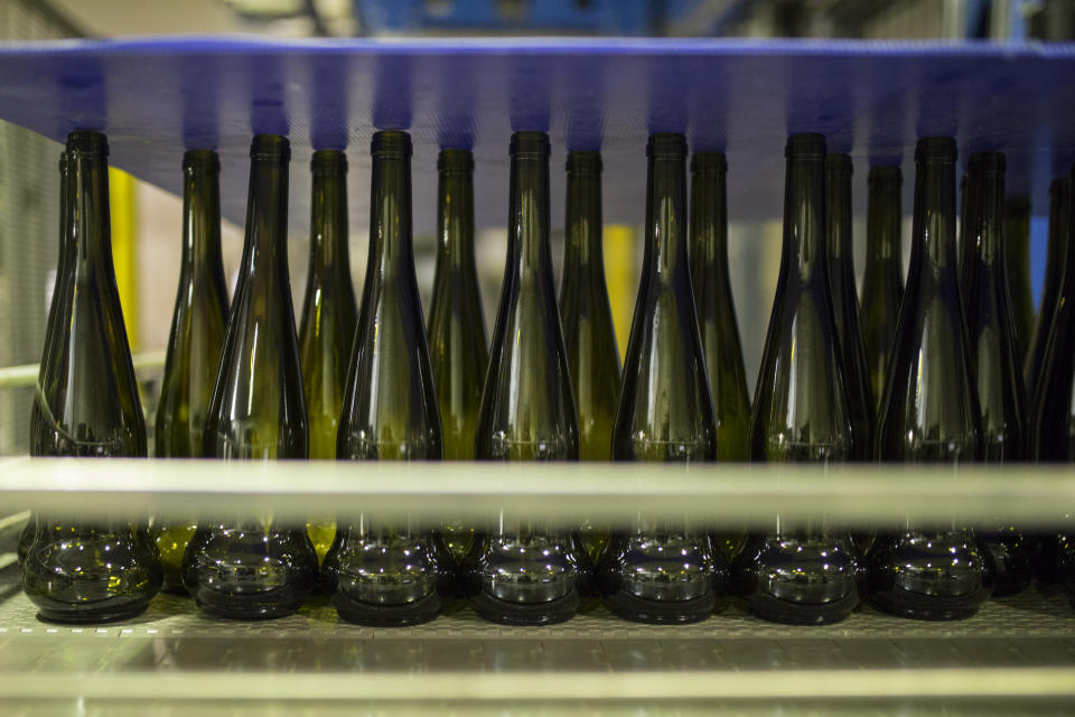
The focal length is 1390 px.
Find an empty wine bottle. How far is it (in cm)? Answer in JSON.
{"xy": [86, 413], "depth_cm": 88.4}
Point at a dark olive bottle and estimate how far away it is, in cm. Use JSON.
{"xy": [803, 413], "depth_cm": 89.6}
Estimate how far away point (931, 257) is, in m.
0.909
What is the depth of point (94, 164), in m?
0.884
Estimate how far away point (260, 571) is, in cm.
88.1
